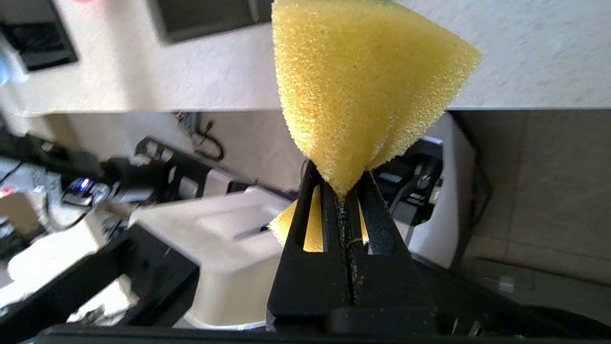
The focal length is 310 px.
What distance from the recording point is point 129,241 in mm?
287

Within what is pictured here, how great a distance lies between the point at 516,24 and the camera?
9.45 inches

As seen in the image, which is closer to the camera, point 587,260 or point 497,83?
point 497,83

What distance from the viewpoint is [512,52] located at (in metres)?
0.249

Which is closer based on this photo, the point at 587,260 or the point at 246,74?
the point at 246,74

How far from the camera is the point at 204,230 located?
0.326 meters

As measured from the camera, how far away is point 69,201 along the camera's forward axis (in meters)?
0.529

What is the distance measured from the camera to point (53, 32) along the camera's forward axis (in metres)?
0.629

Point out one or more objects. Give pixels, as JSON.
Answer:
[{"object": "yellow sponge", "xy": [363, 86]}]

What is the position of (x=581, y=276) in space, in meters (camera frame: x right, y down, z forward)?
(0.958, 0.357, 1.056)

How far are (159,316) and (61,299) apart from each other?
0.085m

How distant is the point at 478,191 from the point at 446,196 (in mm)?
131

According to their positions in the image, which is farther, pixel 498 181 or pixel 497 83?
pixel 498 181

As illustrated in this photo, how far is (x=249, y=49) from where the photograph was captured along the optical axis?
1.267 feet

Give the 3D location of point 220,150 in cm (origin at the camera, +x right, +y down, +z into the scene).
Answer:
(-56.4, -15.2, 203.2)

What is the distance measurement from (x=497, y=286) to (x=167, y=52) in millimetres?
1275

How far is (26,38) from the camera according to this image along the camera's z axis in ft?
2.202

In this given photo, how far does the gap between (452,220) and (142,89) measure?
1.013 m
